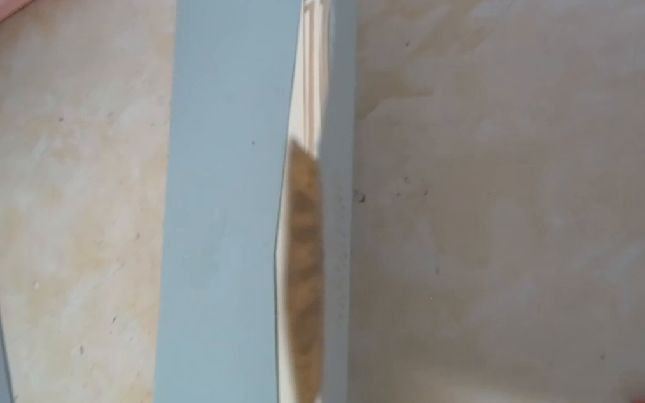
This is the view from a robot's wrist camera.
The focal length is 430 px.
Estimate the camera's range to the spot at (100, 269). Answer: 8.2 inches.
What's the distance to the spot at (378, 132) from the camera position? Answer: 5.9 inches.
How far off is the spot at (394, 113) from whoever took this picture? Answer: 5.8 inches.
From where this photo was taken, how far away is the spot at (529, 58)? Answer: 5.1 inches.
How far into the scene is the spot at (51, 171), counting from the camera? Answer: 9.0 inches.
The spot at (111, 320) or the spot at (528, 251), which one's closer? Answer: The spot at (528, 251).
